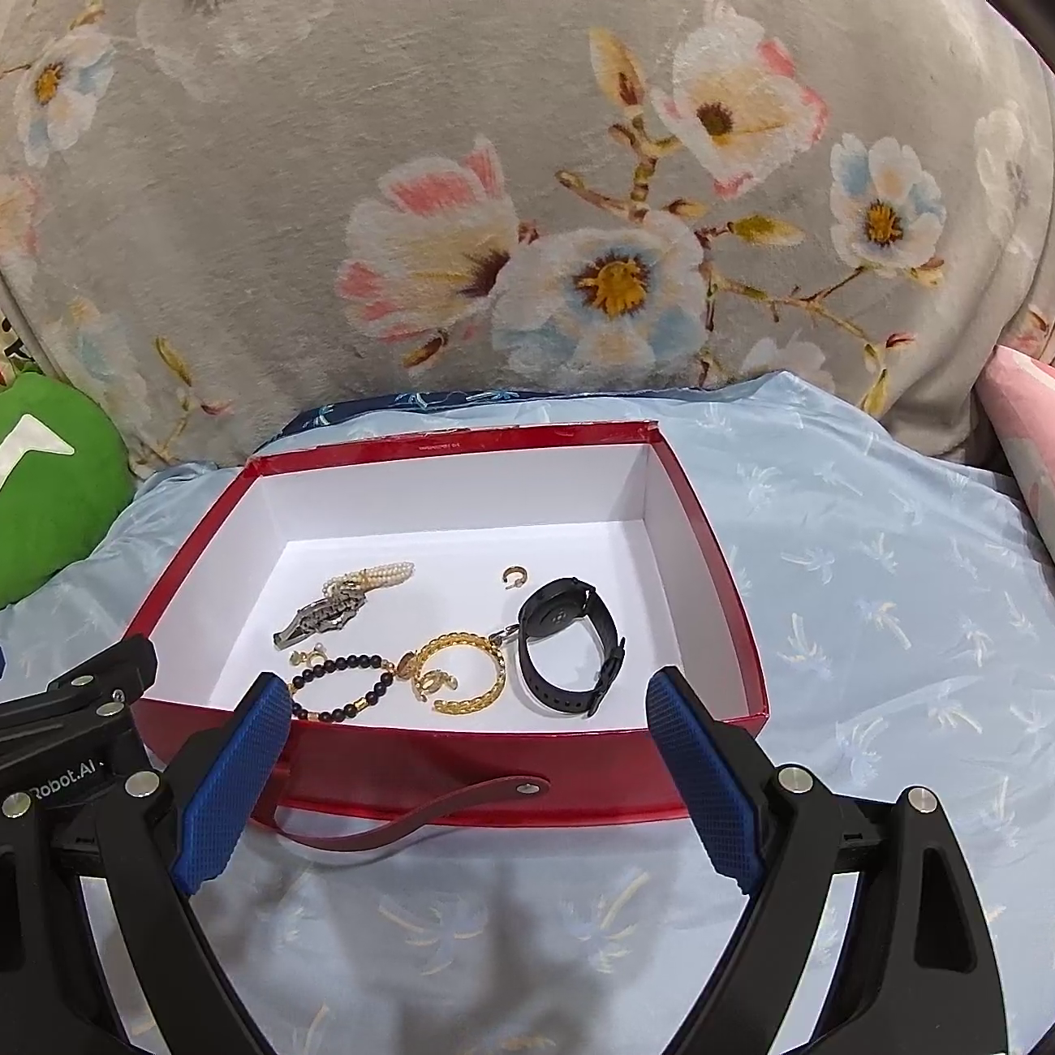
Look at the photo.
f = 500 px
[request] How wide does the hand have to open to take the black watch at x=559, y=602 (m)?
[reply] about 0.067m
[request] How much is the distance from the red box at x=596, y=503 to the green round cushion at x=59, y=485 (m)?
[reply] about 0.634m
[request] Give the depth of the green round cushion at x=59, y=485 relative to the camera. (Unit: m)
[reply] about 0.482m
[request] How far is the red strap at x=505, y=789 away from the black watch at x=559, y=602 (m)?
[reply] about 0.130m
